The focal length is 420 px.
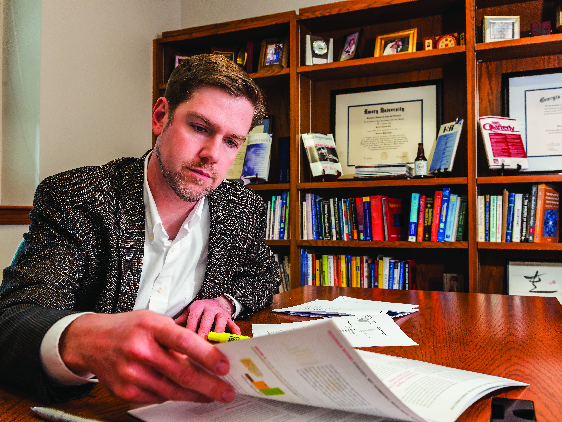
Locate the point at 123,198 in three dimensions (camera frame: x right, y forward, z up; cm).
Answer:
(-36, 97, 3)

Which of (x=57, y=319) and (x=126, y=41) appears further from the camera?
(x=126, y=41)

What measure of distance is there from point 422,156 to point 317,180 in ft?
2.13

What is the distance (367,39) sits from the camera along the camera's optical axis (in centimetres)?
265

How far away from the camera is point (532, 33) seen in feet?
7.13

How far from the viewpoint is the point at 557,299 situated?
4.39 feet

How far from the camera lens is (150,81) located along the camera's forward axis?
2937 millimetres

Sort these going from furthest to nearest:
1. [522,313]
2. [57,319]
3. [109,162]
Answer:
[109,162], [522,313], [57,319]

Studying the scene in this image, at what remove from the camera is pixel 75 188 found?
926 mm

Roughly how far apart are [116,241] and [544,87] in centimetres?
235

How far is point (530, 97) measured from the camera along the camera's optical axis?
7.53 ft

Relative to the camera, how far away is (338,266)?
250cm

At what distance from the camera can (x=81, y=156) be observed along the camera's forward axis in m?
2.35

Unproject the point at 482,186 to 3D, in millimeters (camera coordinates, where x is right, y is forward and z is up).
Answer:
(1116, 2355, 135)

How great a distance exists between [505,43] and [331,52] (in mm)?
940

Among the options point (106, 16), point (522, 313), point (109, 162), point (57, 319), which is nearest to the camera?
point (57, 319)

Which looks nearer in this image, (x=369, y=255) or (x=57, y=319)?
(x=57, y=319)

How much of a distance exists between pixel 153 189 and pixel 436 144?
176 centimetres

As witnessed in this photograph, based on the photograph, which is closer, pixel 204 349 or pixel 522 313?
pixel 204 349

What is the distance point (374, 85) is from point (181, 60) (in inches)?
52.7

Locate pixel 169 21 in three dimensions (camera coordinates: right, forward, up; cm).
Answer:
(-82, 312, 139)

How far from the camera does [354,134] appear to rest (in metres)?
2.66

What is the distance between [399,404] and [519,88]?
2426mm
